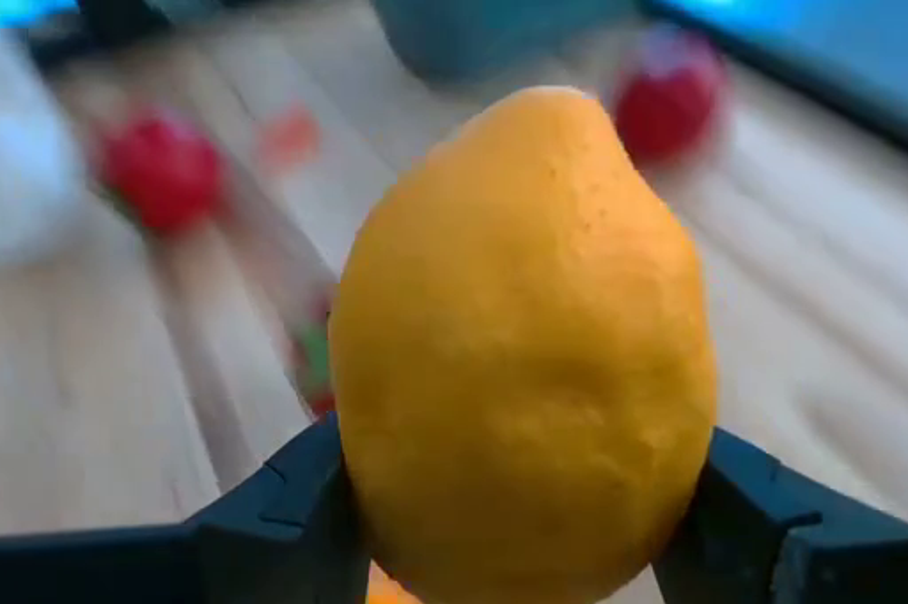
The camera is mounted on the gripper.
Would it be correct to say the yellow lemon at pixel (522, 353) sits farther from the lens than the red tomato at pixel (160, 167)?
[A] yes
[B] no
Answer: B
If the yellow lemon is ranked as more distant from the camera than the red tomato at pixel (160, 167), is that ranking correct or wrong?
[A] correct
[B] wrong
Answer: B
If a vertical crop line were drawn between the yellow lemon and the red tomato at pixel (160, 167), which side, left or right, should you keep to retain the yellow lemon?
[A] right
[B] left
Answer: A
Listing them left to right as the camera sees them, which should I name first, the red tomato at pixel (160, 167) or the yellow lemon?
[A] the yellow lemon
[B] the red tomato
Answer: B
